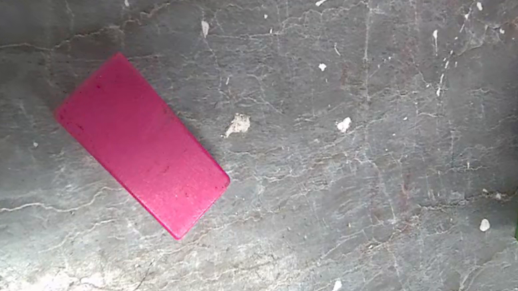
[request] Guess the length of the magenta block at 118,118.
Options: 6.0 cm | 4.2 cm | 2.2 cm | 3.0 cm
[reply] 6.0 cm
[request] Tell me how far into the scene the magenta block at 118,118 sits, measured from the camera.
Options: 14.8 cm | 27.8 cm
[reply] 14.8 cm
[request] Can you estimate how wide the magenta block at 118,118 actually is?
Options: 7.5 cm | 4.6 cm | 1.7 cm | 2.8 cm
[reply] 2.8 cm
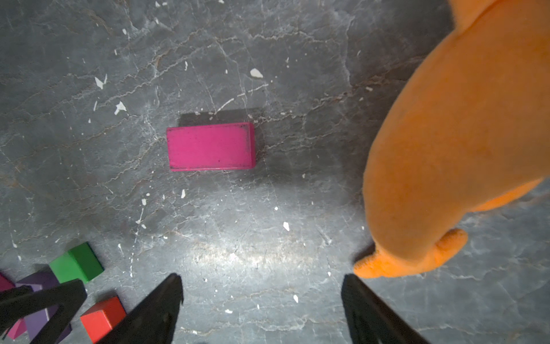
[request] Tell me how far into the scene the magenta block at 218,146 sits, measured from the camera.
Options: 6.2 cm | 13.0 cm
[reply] 13.0 cm
